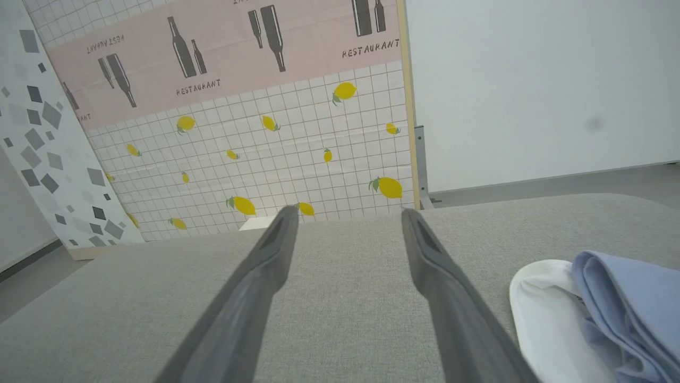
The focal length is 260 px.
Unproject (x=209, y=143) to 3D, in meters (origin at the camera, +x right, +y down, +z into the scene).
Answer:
(-0.462, -0.168, 0.925)

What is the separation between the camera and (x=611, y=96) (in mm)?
843

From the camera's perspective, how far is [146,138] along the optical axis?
949 mm

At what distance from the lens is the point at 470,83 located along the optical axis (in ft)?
2.927

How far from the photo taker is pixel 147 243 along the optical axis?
53.2 centimetres

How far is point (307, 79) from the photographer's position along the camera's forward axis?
31.41 inches

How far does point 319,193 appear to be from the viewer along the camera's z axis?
0.949 meters

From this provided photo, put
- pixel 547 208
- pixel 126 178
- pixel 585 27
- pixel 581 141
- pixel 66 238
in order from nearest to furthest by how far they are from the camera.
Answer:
pixel 547 208
pixel 585 27
pixel 581 141
pixel 126 178
pixel 66 238

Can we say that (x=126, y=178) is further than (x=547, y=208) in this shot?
Yes

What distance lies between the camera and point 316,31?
2.434 ft

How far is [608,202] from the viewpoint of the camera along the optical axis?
1.195ft

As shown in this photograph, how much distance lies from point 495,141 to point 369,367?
3.212 feet

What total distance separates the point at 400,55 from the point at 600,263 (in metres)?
0.694

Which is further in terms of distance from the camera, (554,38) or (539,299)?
(554,38)

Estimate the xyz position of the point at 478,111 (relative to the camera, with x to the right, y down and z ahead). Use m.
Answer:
(0.494, -0.279, 0.924)

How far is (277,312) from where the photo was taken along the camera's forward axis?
0.920 ft

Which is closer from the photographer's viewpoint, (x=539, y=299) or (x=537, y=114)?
(x=539, y=299)

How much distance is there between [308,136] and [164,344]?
27.36 inches

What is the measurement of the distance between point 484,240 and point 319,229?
0.242m

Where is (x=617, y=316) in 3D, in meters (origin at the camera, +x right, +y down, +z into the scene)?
(0.205, 0.093, 0.182)

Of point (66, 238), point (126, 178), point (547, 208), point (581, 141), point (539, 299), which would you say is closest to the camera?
point (539, 299)

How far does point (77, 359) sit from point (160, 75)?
860 mm

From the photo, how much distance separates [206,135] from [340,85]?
1.641ft
